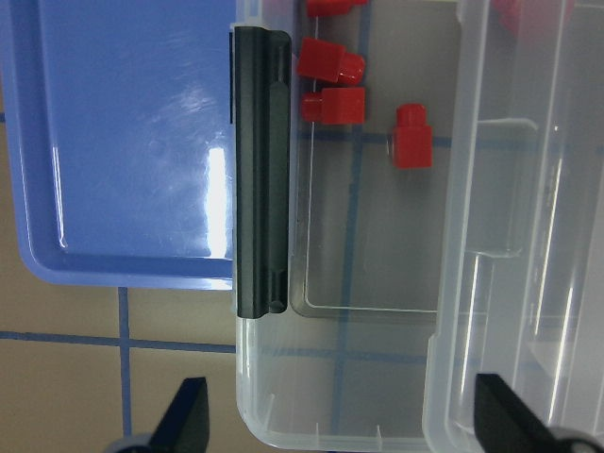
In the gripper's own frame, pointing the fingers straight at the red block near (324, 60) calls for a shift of 0.1in to the right and 6.9in up.
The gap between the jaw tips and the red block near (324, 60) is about 11.7in.
